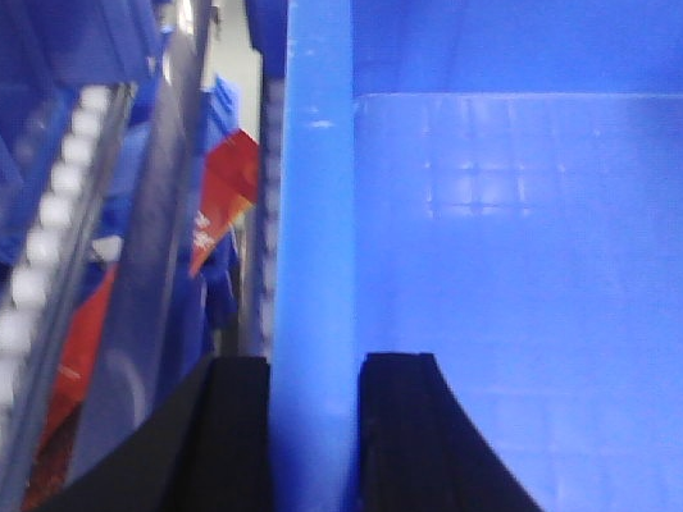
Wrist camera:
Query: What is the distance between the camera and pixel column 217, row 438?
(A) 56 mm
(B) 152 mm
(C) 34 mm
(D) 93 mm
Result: (D) 93 mm
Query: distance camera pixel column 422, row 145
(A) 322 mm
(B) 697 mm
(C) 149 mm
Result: (A) 322 mm
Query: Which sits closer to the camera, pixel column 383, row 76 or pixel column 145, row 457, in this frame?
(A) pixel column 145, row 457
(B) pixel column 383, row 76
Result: (A) pixel column 145, row 457
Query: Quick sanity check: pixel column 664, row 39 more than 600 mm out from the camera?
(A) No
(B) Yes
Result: (A) No
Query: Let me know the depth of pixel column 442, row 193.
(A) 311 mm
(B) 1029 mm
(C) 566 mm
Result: (A) 311 mm
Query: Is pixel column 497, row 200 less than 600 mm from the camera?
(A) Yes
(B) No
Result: (A) Yes
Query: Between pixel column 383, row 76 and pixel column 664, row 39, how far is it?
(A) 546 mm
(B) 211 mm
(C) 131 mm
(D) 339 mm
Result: (C) 131 mm
